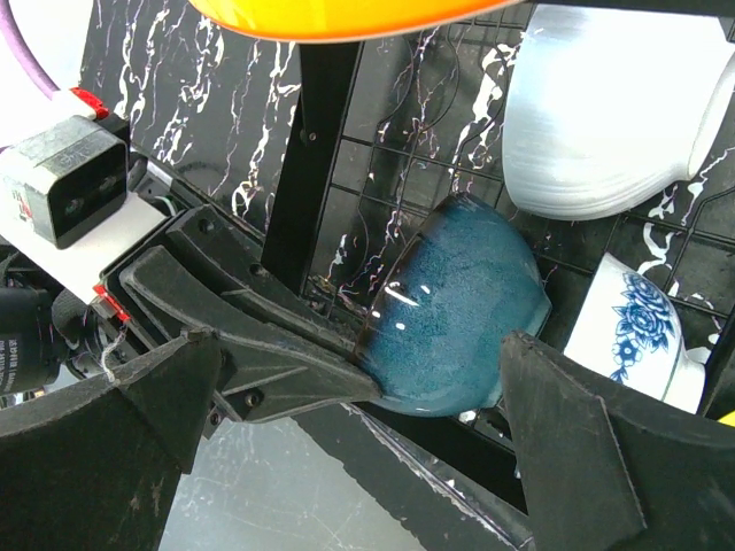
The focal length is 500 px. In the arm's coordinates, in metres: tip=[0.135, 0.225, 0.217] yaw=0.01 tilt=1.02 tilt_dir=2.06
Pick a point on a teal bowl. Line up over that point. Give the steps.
Teal bowl: at (461, 295)
Spot straight below the gripper: (473, 319)
Gap right in the picture ≈ -0.005 m
Gap up in the picture ≈ 0.010 m
Picture right, in the arm's axes = (cos(yaw), sin(yaw)) = (cos(0.01), sin(0.01)) = (1.000, 0.010)
Picture up, in the arm's axes = (-sin(yaw), cos(yaw)) = (-0.010, 1.000)
Move = gap right × picture right + gap up × picture up = -0.005 × (1.000, 0.010) + 0.010 × (-0.010, 1.000) = (-0.005, 0.010) m
Target = tip + move = (0.135, 0.225) + (-0.005, 0.010) = (0.130, 0.235) m
Length of the move = √((-0.005)² + 0.010²) = 0.011 m
Lined up to begin with (within 0.02 m)? 0.011 < 0.02, so yes
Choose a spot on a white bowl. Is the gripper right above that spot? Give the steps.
White bowl: at (623, 83)
Spot straight below the gripper: (473, 319)
Gap right in the picture ≈ 0.058 m
Gap up in the picture ≈ 0.089 m
Picture right, in the arm's axes = (cos(yaw), sin(yaw)) = (cos(0.01), sin(0.01)) = (1.000, 0.010)
Picture up, in the arm's axes = (-sin(yaw), cos(yaw)) = (-0.010, 1.000)
Move = gap right × picture right + gap up × picture up = 0.058 × (1.000, 0.010) + 0.089 × (-0.010, 1.000) = (0.057, 0.090) m
Target = tip + move = (0.135, 0.225) + (0.057, 0.090) = (0.192, 0.315) m
Length of the move = √(0.057² + 0.090²) = 0.107 m
Lined up (within 0.02 m)? 0.107 ≥ 0.02, so no
